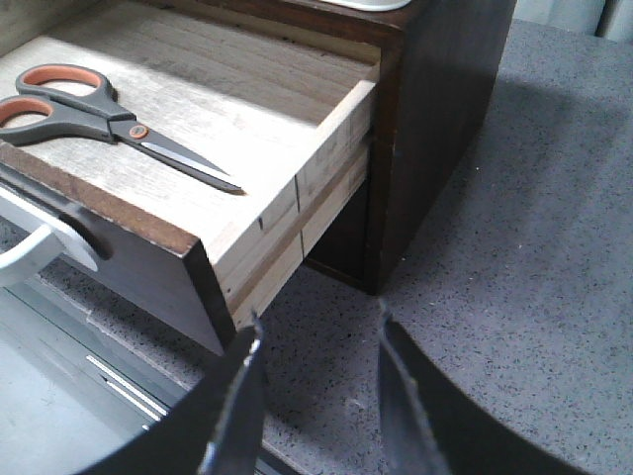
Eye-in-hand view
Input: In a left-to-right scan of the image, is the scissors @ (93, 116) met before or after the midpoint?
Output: before
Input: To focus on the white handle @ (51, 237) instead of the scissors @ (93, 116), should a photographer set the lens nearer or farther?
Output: nearer
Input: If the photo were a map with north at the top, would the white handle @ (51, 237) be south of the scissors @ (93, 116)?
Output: yes
